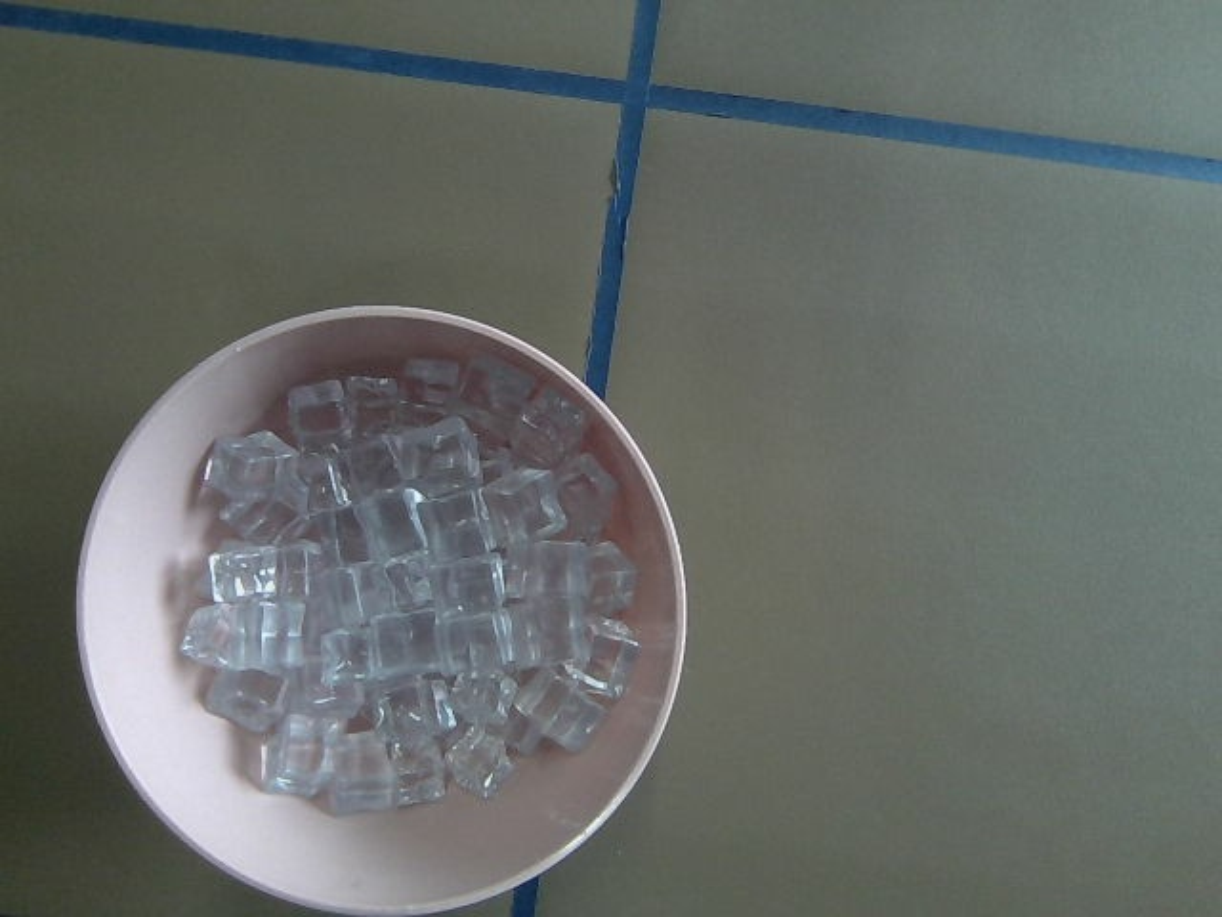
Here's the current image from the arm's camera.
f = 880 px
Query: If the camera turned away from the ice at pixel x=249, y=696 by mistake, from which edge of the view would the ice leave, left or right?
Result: Left.
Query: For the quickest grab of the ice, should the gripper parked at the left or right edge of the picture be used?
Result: Left.
